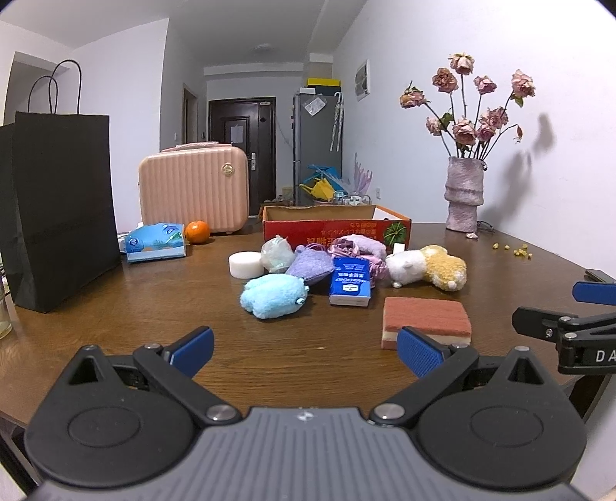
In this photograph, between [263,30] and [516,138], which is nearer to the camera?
[516,138]

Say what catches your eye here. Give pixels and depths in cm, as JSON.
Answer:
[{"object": "pink case", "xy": [193, 187], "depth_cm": 69.6}, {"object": "blue tissue pack", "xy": [350, 281], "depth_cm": 38.3}, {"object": "orange", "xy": [197, 231], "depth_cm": 66.2}, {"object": "purple pouch", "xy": [310, 264], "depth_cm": 41.7}, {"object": "light blue plush", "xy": [273, 295], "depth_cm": 34.6}, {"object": "tissue packet", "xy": [156, 241], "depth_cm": 54.1}]

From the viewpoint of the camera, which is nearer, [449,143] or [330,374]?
[330,374]

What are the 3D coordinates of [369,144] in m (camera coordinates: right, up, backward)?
(0.536, 0.959, -2.276)

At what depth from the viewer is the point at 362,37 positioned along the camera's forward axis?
2.061m

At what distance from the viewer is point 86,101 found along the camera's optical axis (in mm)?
2124

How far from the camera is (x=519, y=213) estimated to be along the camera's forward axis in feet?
2.531

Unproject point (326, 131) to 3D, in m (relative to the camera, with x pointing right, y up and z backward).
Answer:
(0.231, 1.454, -3.100)

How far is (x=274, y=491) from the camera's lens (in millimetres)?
36

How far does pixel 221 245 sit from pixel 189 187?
18.9cm

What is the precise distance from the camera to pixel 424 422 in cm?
5.3

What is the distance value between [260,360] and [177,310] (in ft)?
0.534

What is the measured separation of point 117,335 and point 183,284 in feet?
0.541

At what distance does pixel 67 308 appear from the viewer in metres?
0.337

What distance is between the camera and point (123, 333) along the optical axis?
0.972 ft

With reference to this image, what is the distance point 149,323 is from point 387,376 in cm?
29.1

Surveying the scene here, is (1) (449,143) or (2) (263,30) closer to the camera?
(1) (449,143)

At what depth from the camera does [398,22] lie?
4.480ft
